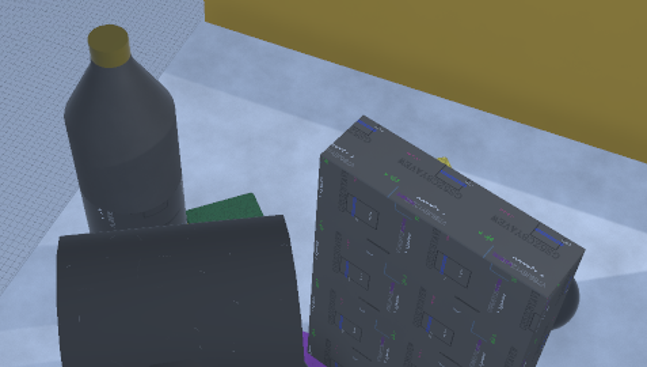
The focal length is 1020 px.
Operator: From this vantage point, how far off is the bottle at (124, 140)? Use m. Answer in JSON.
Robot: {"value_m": 0.795}
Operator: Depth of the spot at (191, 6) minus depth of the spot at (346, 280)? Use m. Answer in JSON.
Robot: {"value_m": 1.830}
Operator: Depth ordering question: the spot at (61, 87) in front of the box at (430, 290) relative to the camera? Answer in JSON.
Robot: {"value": false}
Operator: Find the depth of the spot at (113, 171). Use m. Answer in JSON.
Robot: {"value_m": 0.816}
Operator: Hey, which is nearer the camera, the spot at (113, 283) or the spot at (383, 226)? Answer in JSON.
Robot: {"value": "spot at (113, 283)"}
